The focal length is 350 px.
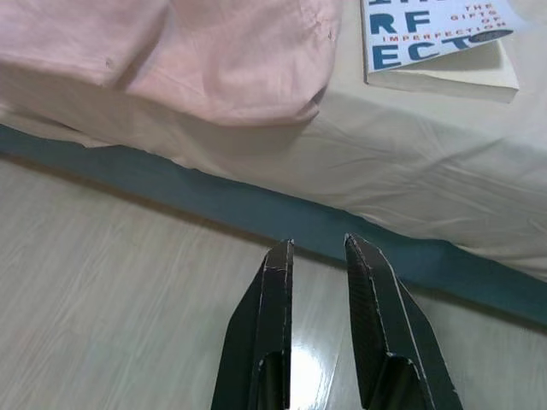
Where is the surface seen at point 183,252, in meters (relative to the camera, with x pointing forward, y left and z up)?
(0.746, 0.203, -0.108)

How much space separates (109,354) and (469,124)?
2.303ft

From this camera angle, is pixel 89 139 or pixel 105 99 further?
pixel 89 139

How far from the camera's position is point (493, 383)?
628 mm

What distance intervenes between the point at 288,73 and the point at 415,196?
0.181 m

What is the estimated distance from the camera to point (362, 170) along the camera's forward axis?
355 mm

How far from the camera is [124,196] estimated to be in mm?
808

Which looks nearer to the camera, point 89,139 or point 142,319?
point 89,139

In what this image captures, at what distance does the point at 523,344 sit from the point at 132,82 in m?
0.795

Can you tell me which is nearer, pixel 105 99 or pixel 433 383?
pixel 433 383

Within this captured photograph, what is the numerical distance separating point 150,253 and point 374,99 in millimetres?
596

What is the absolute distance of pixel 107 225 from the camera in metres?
0.777

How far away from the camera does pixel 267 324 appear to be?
0.073 m

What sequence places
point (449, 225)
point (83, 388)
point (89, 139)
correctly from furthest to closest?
point (83, 388), point (89, 139), point (449, 225)

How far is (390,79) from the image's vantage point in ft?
1.049

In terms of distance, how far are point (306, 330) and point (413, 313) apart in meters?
0.636

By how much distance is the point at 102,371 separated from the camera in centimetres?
64.5

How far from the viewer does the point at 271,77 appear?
0.304 metres

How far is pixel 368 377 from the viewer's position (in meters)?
0.073

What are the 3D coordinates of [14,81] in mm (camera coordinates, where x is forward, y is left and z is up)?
(360, 275, 126)

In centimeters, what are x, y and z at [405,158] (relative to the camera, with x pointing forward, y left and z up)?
(33.0, -12.1, 4.2)

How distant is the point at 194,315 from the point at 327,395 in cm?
28.9

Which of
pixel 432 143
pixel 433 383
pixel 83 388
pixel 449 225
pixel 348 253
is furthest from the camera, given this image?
pixel 83 388
